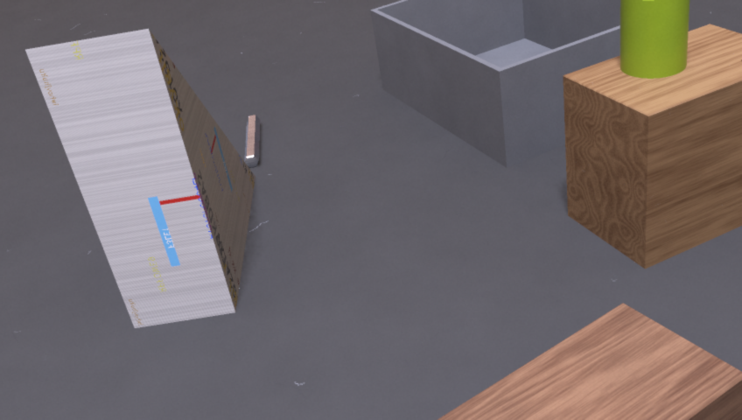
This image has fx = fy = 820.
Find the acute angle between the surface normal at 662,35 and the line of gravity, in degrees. 90 degrees.
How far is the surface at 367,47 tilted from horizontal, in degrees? 0 degrees.
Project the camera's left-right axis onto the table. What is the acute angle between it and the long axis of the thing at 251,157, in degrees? 84 degrees.
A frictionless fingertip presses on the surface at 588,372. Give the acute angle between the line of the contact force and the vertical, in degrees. 0 degrees.
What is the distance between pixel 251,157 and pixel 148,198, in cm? 16cm.
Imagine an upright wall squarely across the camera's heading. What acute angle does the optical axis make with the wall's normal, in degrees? 31 degrees.
